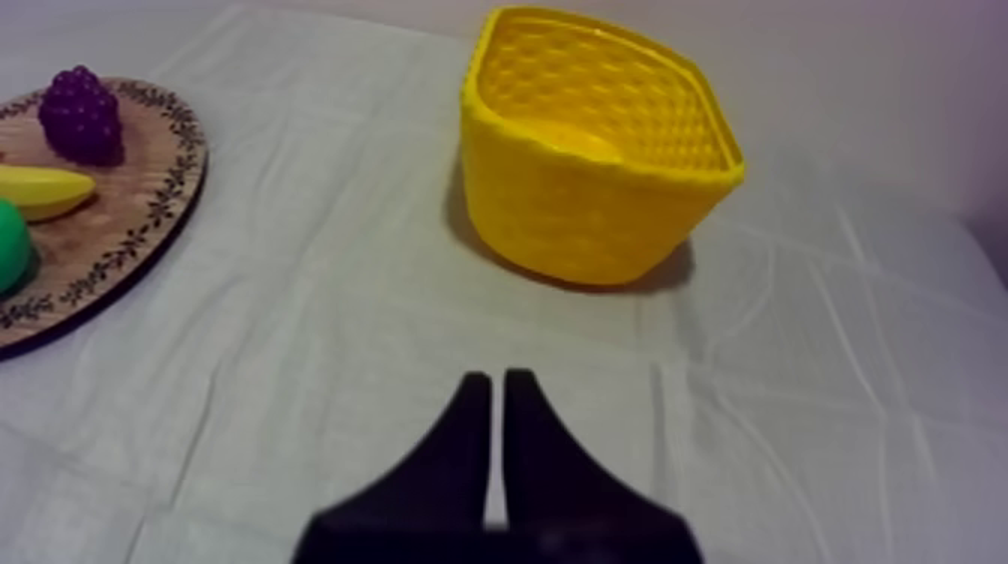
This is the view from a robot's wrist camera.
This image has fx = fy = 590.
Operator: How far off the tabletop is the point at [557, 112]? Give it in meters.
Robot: Approximately 0.017m
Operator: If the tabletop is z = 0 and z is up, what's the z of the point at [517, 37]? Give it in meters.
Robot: Approximately 0.082m
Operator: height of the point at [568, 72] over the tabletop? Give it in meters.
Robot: Approximately 0.055m
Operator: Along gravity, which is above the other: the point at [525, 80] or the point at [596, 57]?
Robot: The point at [596, 57]
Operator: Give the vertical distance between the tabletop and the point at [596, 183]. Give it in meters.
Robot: Approximately 0.090m
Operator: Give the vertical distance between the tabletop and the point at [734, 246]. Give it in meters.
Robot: Approximately 0.000m
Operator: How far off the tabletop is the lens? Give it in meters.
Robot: Approximately 0.264m
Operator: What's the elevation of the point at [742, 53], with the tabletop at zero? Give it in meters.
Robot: Approximately 0.080m
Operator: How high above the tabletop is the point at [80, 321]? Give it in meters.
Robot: Approximately 0.000m
